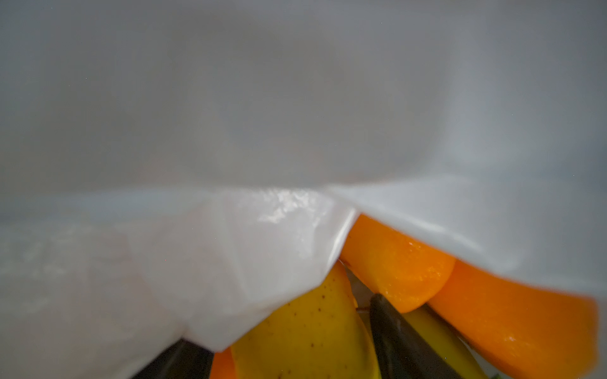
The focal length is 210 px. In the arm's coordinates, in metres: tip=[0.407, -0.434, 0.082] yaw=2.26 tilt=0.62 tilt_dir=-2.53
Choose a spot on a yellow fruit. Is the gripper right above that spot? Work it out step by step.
Yellow fruit: pixel (313, 344)
Spot straight below the gripper: (294, 308)
Offset right in the picture ≈ 0.006 m
Offset up in the picture ≈ -0.006 m
Picture right, in the arm's axes = (cos(yaw), sin(yaw)) = (cos(2.26), sin(2.26)) = (-0.636, 0.772)
Picture up, in the arm's axes = (-sin(yaw), cos(yaw)) = (-0.772, -0.636)
Move = offset right × picture right + offset up × picture up = 0.006 × (-0.636, 0.772) + (-0.006) × (-0.772, -0.636) = (0.001, 0.008) m
Goal = tip + move = (0.407, -0.434) + (0.001, 0.008) = (0.408, -0.426) m
Distance to move = √(0.001² + 0.008²) = 0.008 m
Lined up (within 0.02 m)? 0.008 < 0.02, so yes
